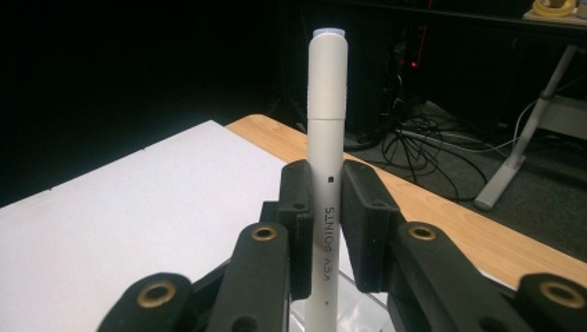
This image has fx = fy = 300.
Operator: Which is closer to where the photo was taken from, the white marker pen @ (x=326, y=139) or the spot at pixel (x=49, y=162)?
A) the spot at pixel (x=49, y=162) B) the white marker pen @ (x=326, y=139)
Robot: B
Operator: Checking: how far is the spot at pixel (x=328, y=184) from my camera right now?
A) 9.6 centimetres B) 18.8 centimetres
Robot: A
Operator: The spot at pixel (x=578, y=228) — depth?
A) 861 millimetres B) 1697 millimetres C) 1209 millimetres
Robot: C
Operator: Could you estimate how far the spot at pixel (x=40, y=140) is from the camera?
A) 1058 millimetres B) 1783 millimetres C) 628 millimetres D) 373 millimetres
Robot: C
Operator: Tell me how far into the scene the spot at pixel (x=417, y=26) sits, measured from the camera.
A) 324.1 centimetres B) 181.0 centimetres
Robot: B
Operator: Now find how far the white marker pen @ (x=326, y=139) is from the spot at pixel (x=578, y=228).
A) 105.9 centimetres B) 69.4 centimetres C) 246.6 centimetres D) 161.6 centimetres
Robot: D
